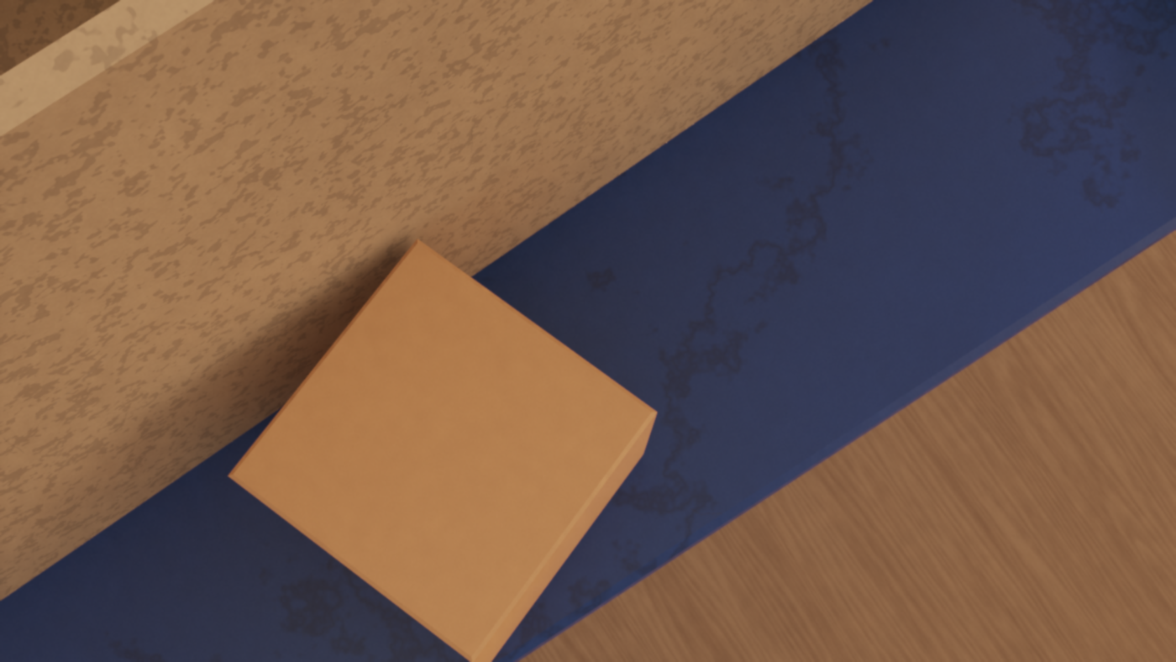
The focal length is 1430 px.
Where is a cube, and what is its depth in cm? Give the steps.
Position in the image: (448, 452)
Edge pixels: (355, 573), (542, 329)
Size in pixels = √((542 − 355)² + (573 − 329)²) = 307 px
True size ≈ 5.7 cm
Depth = focal length × true size / size in pixels = 1430 × 5.7 / 307 = 26.6 cm
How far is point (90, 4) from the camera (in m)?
0.347
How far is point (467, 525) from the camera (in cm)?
26.5
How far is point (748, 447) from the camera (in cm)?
32.7
